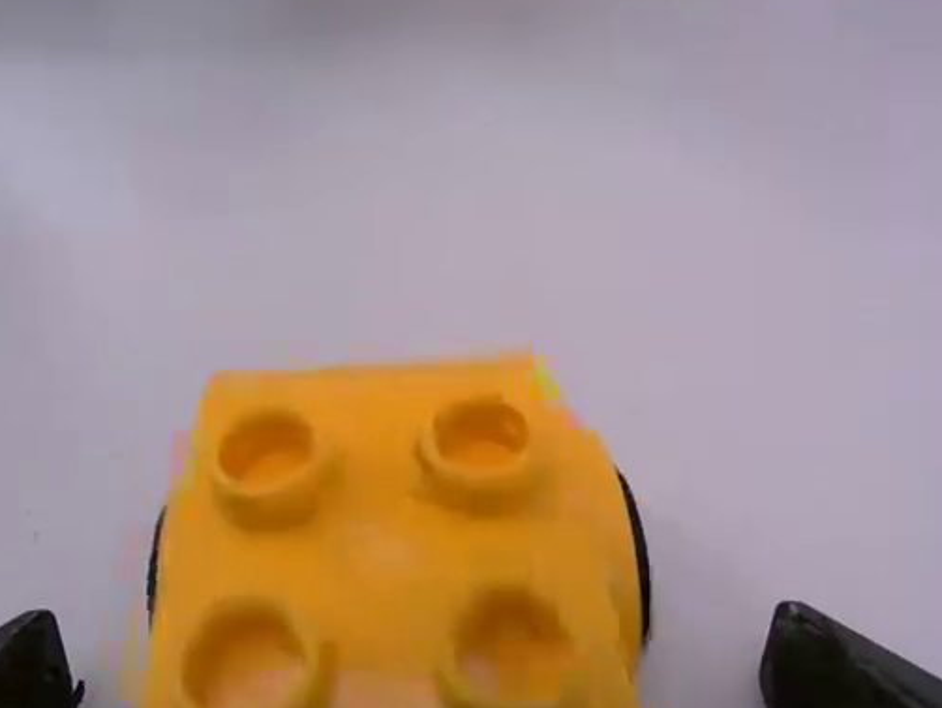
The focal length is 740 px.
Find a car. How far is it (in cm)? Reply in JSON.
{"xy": [381, 560], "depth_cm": 7.2}
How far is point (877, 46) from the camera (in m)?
0.241
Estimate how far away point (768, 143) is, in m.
0.201
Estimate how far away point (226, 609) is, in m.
0.068
